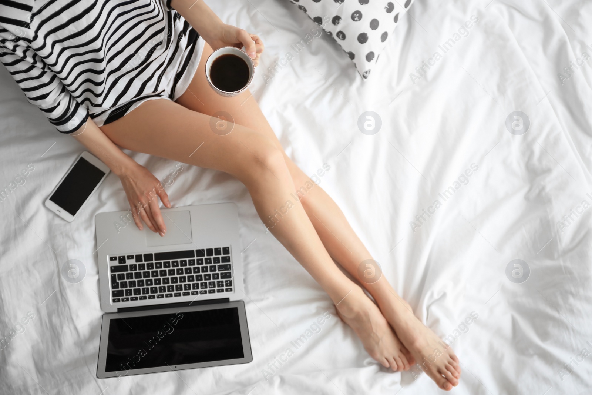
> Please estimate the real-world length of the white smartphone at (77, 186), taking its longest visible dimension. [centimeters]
15
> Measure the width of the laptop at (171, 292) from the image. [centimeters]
32
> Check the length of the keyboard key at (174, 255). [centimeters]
9
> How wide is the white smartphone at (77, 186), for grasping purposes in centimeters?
7
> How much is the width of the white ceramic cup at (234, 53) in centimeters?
9
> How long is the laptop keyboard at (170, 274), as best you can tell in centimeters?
26
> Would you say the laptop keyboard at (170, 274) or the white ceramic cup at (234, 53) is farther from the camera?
laptop keyboard
